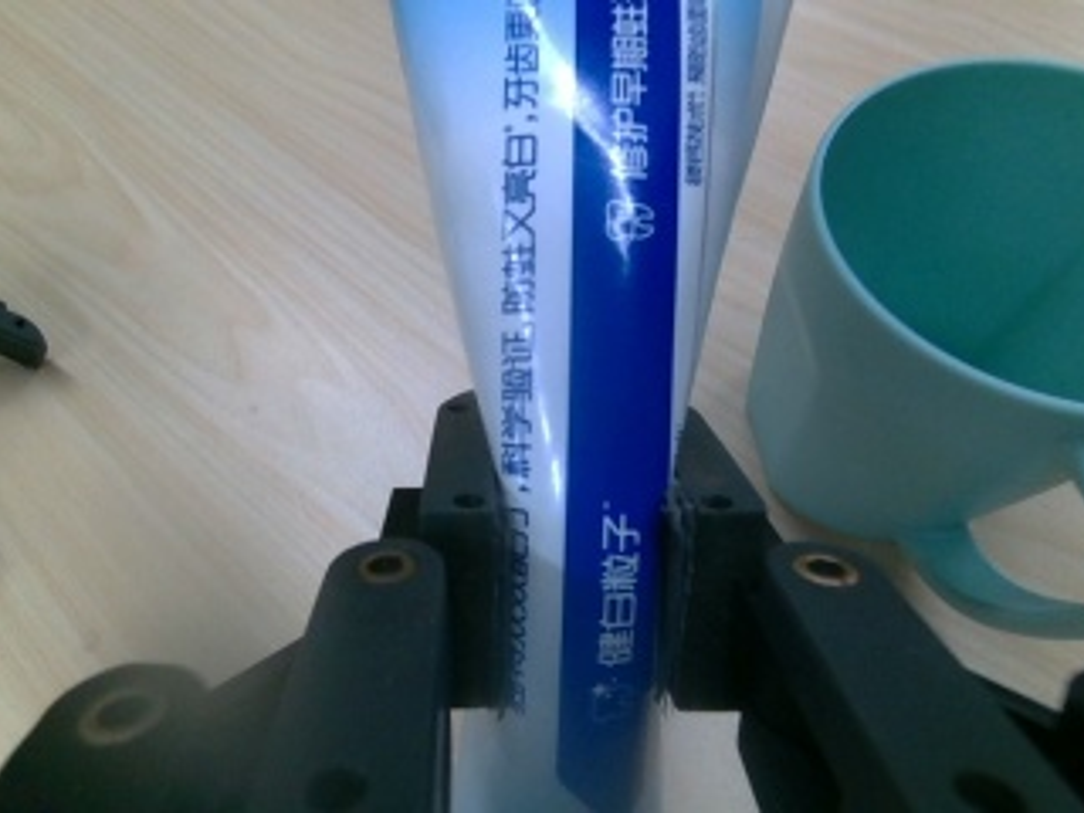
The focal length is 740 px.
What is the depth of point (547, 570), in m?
0.083
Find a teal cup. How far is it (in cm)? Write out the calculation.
Location: (1014, 143)
Endpoints: (982, 62), (982, 618)
Size in the image = 618 - 62 = 556 px
Physical size ≈ 12.4 cm
Distance from the camera = focal length · physical size / size in the image = 740 · 12.4 / 556 = 16.5 cm
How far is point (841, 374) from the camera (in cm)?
15.3
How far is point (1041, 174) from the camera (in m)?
0.169
